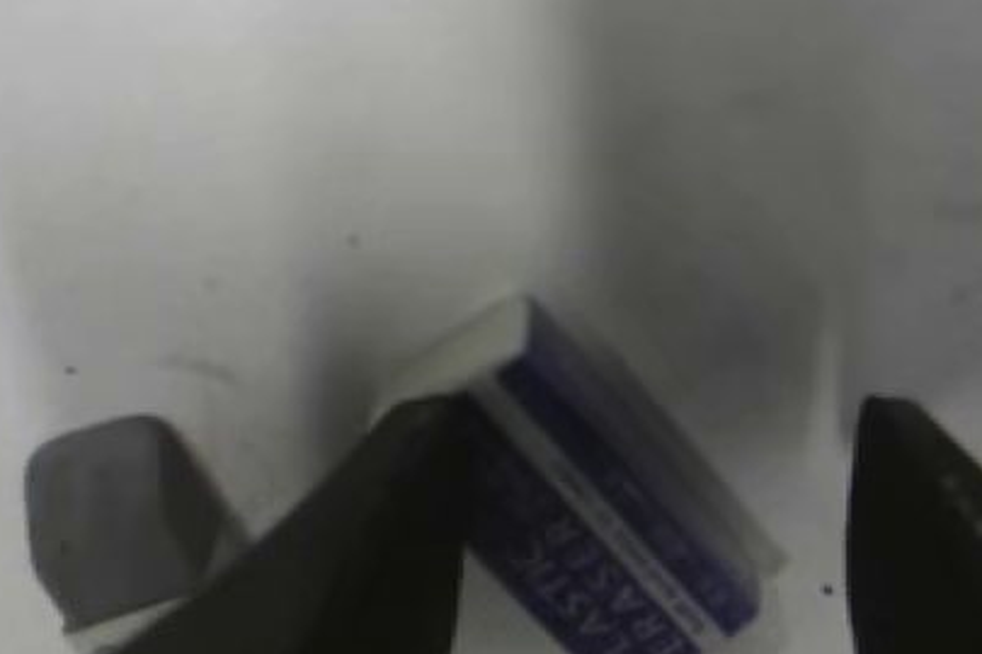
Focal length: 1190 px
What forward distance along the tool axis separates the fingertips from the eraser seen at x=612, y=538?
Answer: 0.6 cm
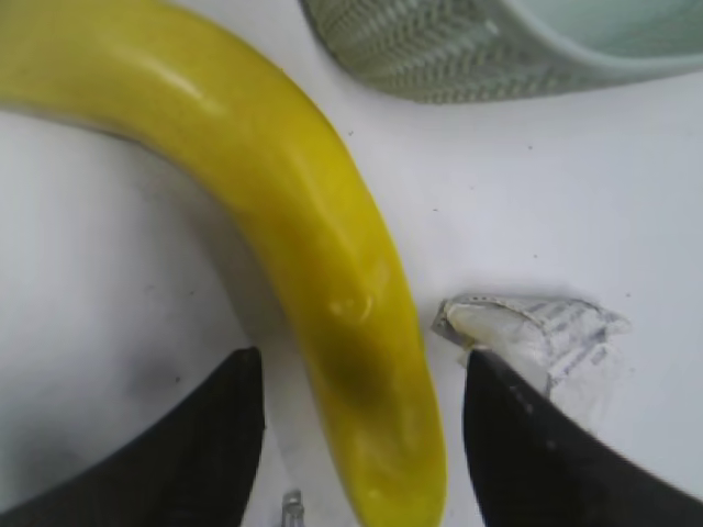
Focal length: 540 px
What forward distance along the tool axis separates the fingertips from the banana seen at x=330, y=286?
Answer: 2.0 cm
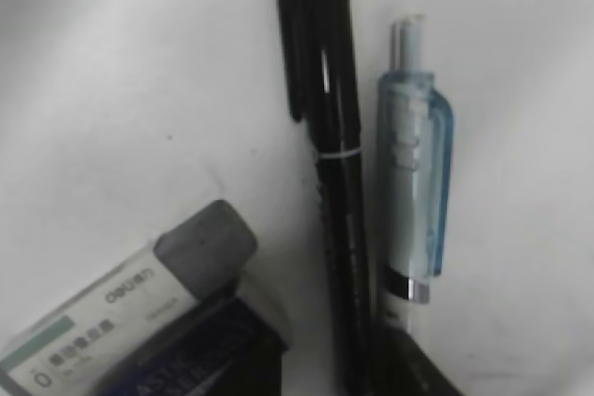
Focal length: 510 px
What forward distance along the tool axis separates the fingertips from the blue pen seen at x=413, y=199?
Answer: 0.9 cm
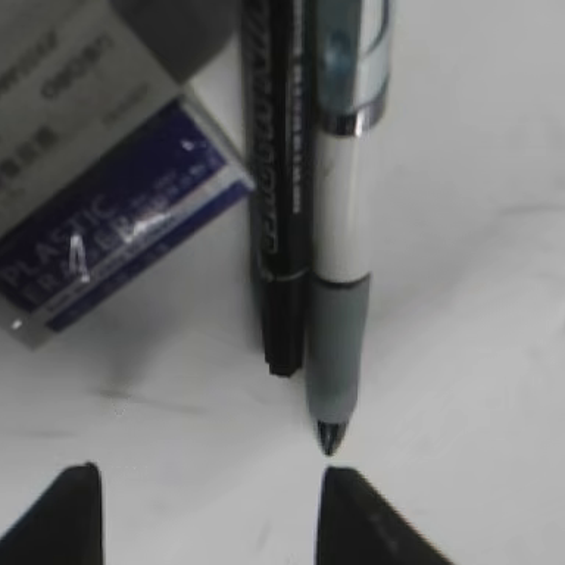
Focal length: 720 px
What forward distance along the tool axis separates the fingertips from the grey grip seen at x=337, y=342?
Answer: 3.6 cm
